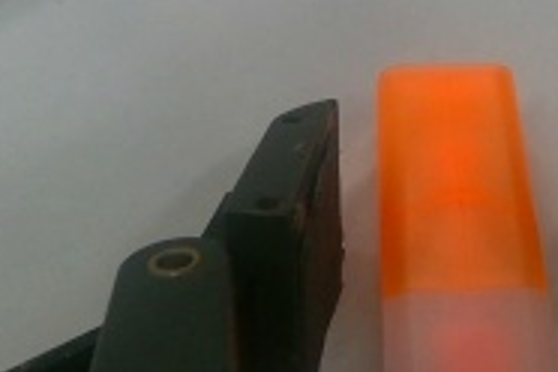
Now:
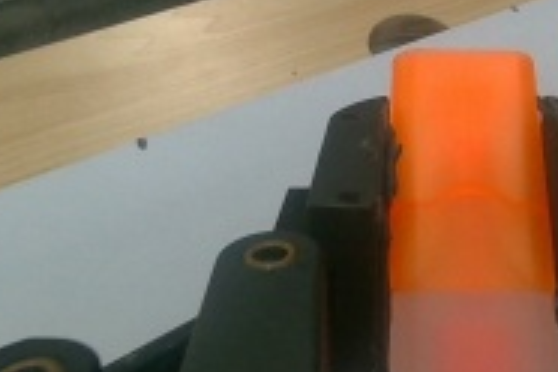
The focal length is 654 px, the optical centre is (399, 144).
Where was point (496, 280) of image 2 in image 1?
moved
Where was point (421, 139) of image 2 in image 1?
moved
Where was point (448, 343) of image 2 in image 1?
moved
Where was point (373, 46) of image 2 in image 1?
out of view
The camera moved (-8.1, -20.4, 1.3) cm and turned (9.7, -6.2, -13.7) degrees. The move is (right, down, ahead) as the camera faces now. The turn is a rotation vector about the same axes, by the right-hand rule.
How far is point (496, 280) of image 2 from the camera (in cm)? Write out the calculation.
In image 1: it moved, so can't triangulate
Estimated depth ≈ 7.9 cm
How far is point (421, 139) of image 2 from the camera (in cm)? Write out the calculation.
In image 1: it moved, so can't triangulate
Estimated depth ≈ 9.2 cm
